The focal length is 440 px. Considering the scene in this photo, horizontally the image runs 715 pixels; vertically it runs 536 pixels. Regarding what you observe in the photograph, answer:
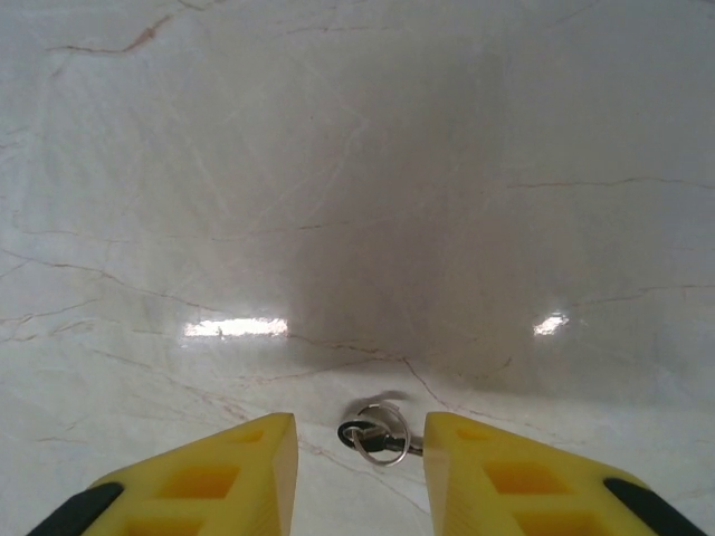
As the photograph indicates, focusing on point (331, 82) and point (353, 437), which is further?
point (353, 437)

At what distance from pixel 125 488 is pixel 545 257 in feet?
0.28

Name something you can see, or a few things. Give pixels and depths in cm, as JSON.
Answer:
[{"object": "key", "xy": [380, 432], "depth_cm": 11.0}]

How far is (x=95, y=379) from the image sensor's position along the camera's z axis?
0.12 m

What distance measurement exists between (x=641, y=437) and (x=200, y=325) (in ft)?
0.36

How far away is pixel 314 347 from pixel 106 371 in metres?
0.06

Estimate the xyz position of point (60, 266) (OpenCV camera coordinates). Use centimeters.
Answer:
(-7.4, -0.1, 11.1)

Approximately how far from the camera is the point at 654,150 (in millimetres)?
81

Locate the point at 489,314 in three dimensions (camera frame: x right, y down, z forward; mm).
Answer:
(31, 10, 97)

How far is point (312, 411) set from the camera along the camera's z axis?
114mm

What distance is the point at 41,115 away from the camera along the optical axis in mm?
98

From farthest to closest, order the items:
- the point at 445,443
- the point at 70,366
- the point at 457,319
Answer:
the point at 70,366 > the point at 457,319 > the point at 445,443

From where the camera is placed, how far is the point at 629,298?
0.300 feet

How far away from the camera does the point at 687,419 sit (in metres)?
0.10

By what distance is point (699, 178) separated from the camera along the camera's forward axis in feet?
0.27

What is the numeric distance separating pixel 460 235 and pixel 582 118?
0.102 ft

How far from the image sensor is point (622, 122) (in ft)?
0.27

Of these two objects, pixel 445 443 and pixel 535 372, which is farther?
pixel 535 372
